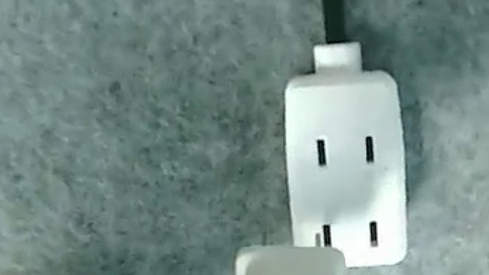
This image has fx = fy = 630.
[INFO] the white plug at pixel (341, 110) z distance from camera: 6 in
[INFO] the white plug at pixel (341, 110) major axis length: 2 in
